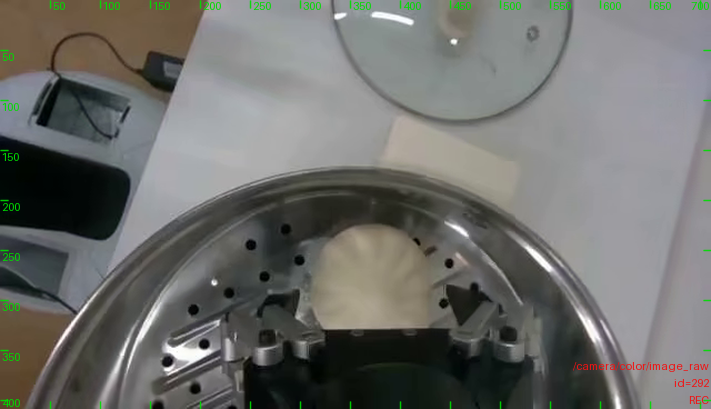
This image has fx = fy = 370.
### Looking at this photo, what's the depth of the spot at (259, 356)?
Approximately 5.6 in.

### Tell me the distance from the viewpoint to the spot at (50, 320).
Approximately 40.3 in.

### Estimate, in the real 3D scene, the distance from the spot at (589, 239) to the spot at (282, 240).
Approximately 14.0 in.

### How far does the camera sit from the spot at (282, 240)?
Approximately 10.1 in.

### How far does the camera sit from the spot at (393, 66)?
Approximately 15.8 in.

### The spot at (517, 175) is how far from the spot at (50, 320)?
Approximately 49.8 in.

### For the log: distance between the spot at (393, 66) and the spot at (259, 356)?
Approximately 13.7 in.

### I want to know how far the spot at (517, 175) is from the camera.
Approximately 16.2 in.

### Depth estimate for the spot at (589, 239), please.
Approximately 16.4 in.

